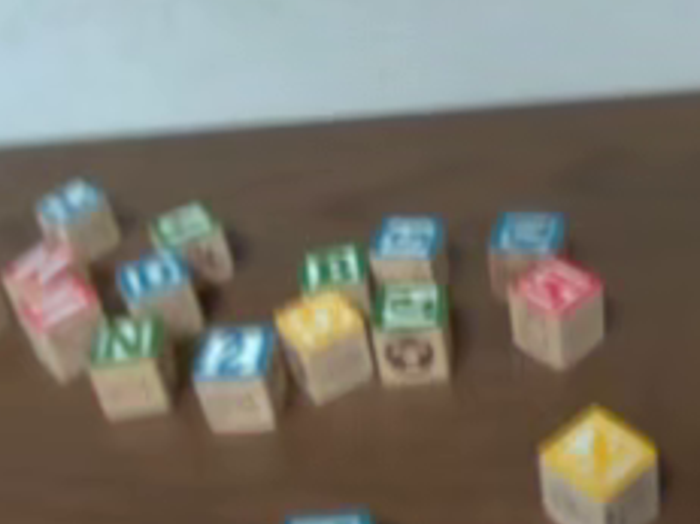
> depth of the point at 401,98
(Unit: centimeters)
63 centimeters
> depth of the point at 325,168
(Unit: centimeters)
59 centimeters
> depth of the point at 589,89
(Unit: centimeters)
60 centimeters
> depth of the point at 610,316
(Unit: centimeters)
44 centimeters
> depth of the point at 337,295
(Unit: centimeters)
44 centimeters
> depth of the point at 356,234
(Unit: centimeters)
53 centimeters
